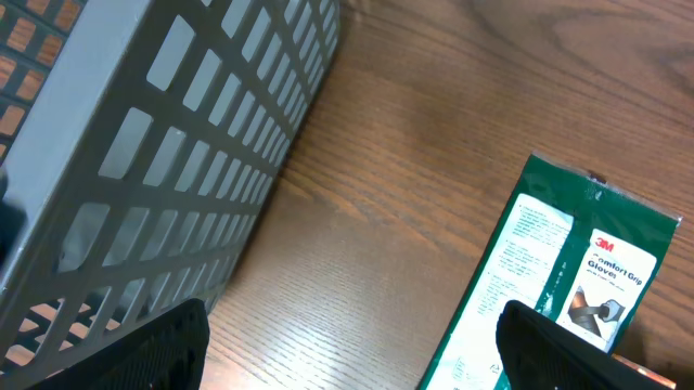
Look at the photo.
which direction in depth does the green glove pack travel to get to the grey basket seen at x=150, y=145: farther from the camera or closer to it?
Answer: Closer
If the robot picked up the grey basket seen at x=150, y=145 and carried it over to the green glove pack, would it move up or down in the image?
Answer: Down
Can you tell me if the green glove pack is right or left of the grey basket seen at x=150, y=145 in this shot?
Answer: Right
